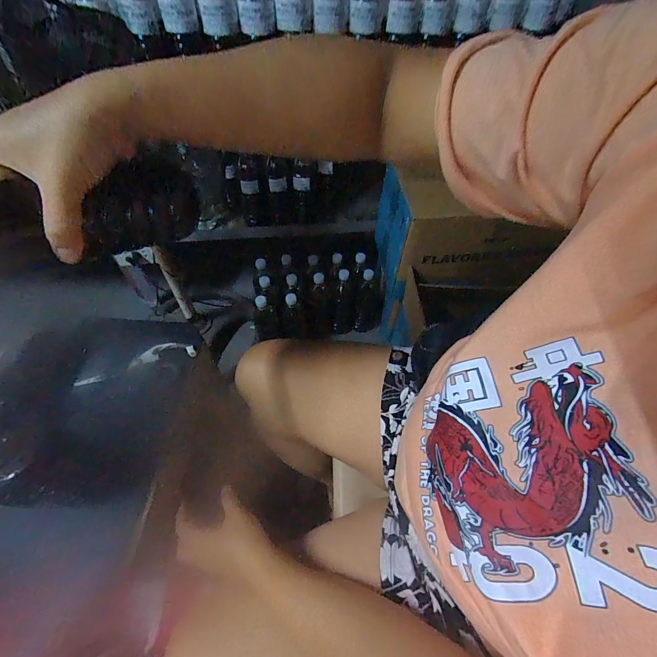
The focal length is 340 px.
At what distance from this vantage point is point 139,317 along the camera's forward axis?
1.18m

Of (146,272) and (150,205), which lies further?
(146,272)

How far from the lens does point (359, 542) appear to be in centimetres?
40.6

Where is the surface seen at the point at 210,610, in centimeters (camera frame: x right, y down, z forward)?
(-11.9, 28.5, 34.7)

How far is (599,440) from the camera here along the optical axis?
0.658 feet

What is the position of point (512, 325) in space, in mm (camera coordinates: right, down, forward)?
(116, -2, 217)

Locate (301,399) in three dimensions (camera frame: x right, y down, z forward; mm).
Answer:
(-38, 100, 485)

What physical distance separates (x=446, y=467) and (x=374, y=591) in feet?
0.61

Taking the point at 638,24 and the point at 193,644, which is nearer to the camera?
the point at 638,24

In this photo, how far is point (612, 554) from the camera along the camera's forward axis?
0.18 meters

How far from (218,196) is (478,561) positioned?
1.00 metres

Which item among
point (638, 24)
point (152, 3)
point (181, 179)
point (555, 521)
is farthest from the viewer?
point (181, 179)

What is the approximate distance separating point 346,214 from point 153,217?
0.56 metres

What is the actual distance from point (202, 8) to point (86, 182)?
69.0cm

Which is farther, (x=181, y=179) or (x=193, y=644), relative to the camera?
(x=181, y=179)

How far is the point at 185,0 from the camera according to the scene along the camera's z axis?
26.10 inches

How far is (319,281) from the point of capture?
100.7 centimetres

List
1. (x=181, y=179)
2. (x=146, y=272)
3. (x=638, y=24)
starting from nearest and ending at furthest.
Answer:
1. (x=638, y=24)
2. (x=181, y=179)
3. (x=146, y=272)

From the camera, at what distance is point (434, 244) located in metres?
0.80

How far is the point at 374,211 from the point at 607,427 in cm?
93.1

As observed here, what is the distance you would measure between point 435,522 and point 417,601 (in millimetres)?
102

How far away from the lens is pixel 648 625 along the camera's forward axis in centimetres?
16.3

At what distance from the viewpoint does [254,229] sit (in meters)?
1.05
